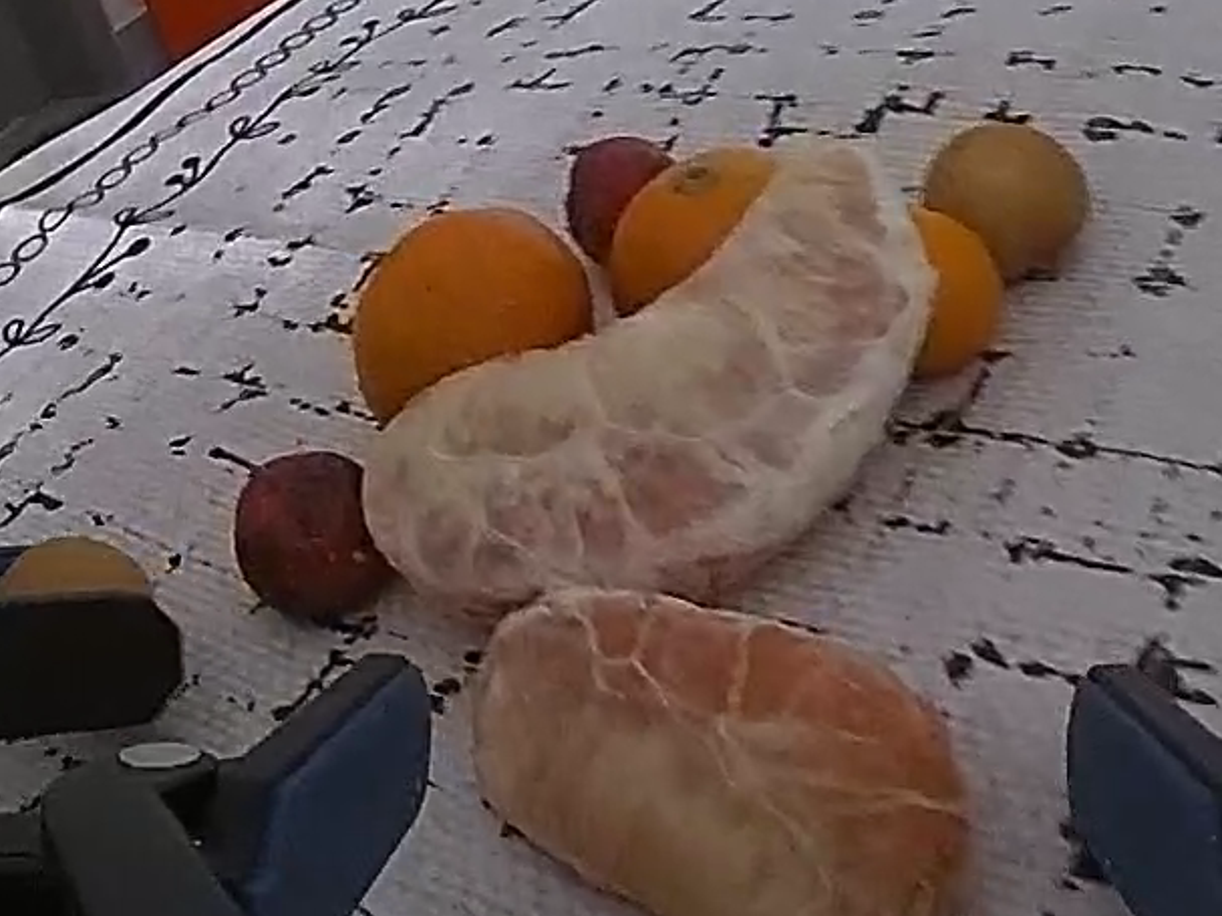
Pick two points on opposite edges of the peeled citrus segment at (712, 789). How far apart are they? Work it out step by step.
True size: about 3.5 cm
Edge pixels: (654, 913), (789, 629)
Apparent size = sqrt((789 - 654)^2 + (913 - 629)^2) = 314 px
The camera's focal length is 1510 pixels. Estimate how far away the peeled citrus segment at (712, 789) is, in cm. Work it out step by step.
Distance from the camera = focal length * true size / apparent size = 1510 * 3.5 / 314 = 16.8 cm
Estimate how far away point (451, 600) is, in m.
0.195
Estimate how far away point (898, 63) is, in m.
0.304
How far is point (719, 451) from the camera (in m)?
0.196
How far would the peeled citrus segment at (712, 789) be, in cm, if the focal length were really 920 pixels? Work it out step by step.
Distance from the camera = focal length * true size / apparent size = 920 * 3.5 / 314 = 10.3 cm
